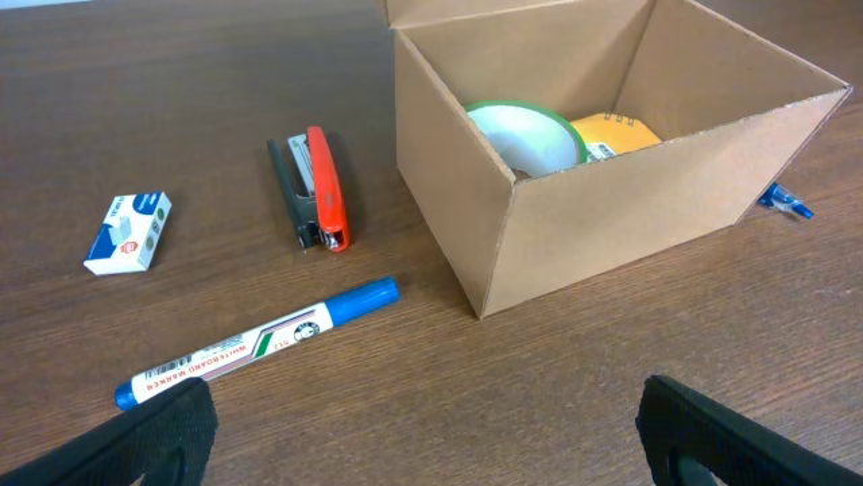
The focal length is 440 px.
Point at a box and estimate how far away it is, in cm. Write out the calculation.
Pixel: (132, 224)
Edges: (112, 273), (147, 194)
Span in pixels = sqrt((147 - 112)**2 + (273 - 194)**2) = 86 px
True span ~ 5.3 cm
Distance = focal length * true span / span in pixels = 440 * 5.3 / 86 = 27.1 cm
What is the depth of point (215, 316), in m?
0.236
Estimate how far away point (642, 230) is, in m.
0.238
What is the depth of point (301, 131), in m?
0.339
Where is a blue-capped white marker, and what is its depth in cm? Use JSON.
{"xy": [264, 339], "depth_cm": 21.4}
